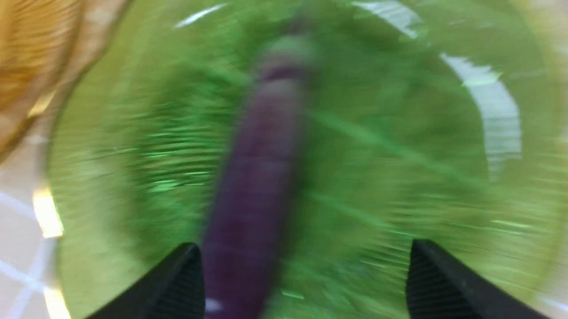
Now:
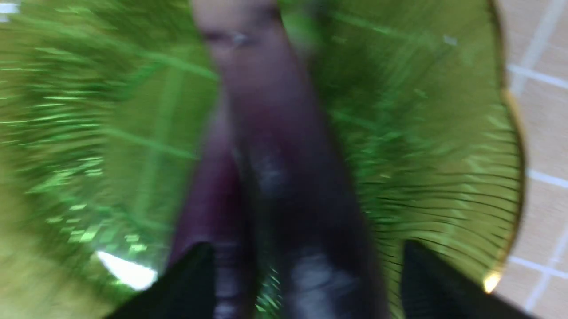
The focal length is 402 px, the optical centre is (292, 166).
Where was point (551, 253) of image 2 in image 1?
out of view
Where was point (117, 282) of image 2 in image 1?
hidden
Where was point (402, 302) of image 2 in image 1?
on the gripper
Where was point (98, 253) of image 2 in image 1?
hidden
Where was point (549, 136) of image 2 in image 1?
out of view
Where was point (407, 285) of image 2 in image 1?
on the gripper
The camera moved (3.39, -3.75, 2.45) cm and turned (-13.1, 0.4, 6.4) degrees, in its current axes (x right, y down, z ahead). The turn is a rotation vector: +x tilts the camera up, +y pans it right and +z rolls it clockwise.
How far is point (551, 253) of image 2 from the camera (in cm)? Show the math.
Match in image 1: out of view, so can't triangulate
Depth: about 18.4 cm
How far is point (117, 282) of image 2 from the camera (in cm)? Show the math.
Match in image 1: hidden, so can't triangulate
Depth: about 20.5 cm
